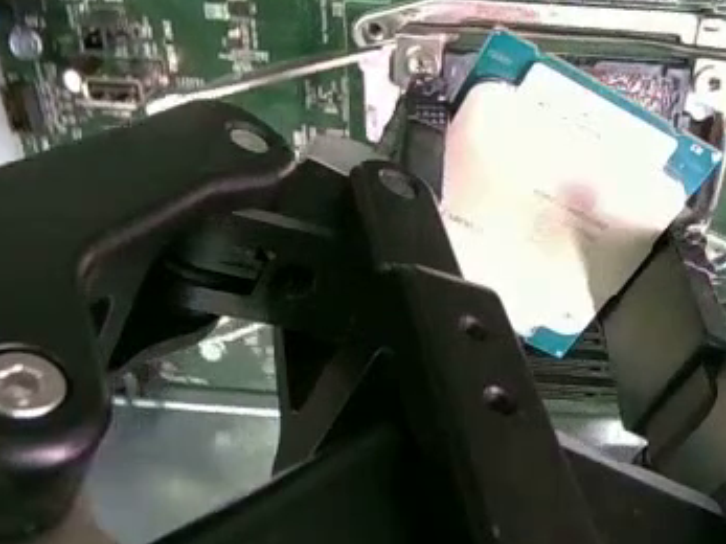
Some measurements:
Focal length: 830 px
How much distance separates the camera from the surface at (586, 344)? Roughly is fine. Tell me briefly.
Around 238 millimeters.
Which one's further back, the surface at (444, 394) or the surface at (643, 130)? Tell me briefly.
I think the surface at (643, 130).
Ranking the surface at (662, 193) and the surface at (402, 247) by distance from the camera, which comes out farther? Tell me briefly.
The surface at (662, 193) sits farther back.
